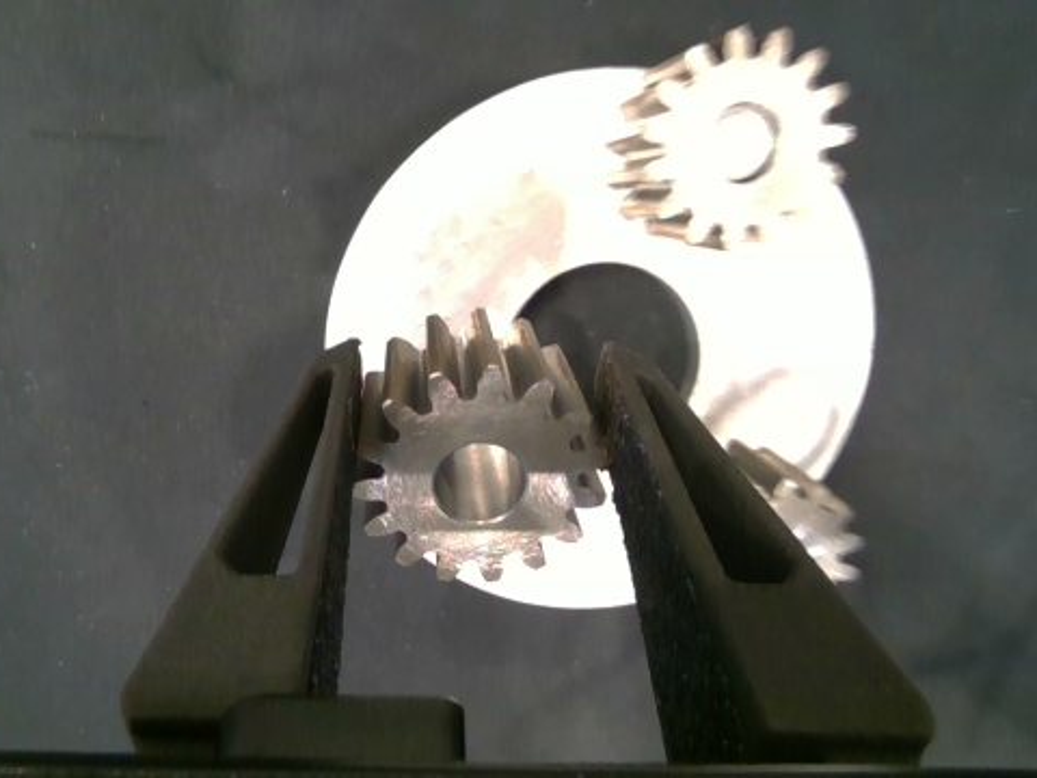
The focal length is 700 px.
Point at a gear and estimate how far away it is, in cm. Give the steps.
Pixel: (729, 169)
Edge pixels: (685, 54), (772, 221)
Apparent span = √((772 - 685)² + (221 - 54)²) = 188 px
Real span ≈ 3.8 cm
Depth = focal length × real span / apparent span = 700 × 3.8 / 188 = 14.1 cm
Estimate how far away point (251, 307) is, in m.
0.180
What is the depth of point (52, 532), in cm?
19.2
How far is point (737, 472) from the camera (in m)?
0.092
